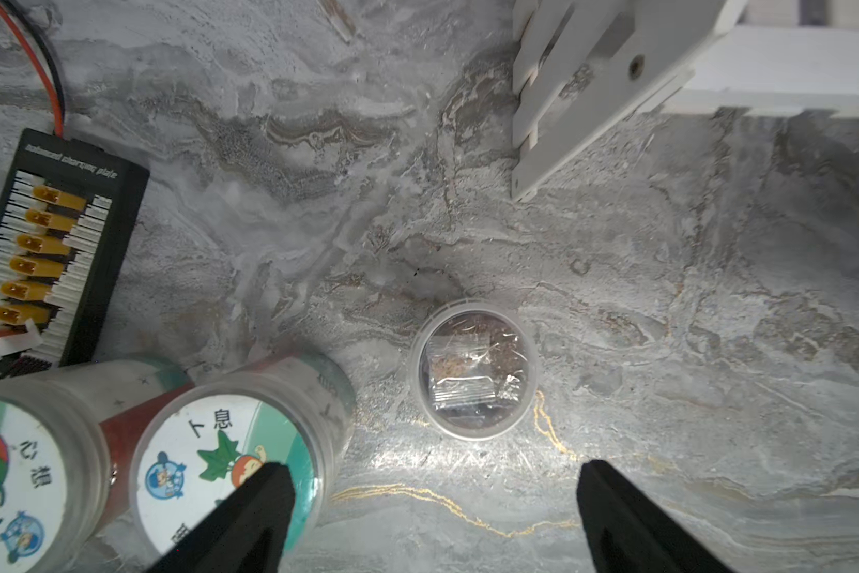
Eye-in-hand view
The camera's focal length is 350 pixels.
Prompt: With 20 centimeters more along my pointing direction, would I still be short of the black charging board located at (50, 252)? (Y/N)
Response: N

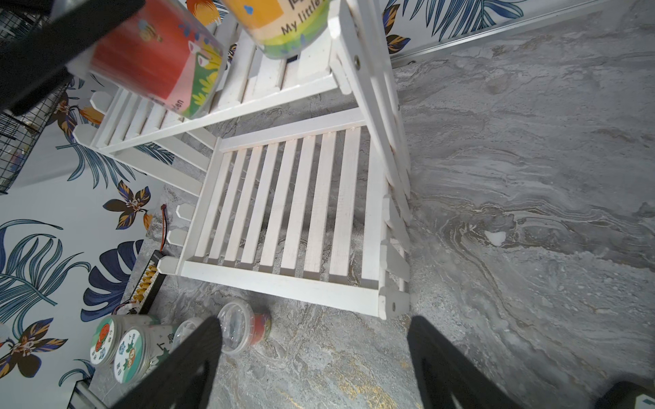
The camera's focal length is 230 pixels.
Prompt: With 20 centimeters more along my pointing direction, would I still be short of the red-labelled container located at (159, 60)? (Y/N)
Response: N

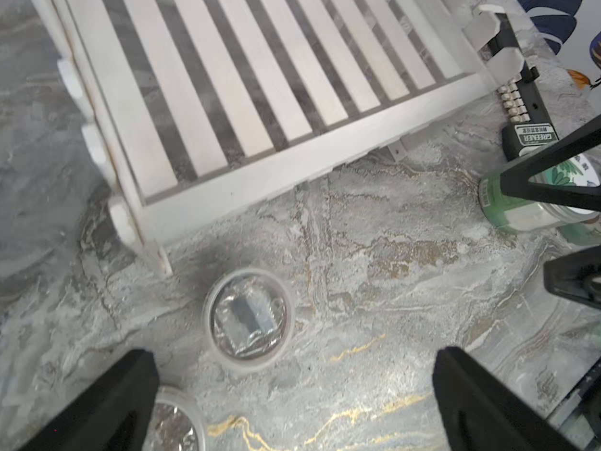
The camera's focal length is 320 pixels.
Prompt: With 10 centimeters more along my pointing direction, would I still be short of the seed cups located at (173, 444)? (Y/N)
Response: N

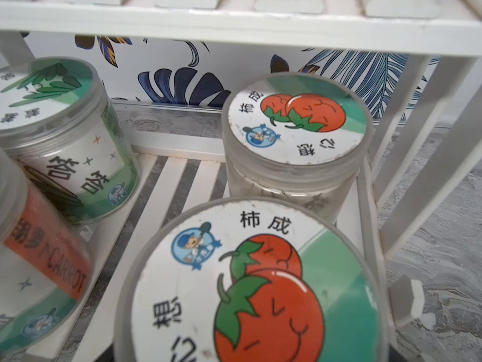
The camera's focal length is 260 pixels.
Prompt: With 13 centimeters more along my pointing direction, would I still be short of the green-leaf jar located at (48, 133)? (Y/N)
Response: N

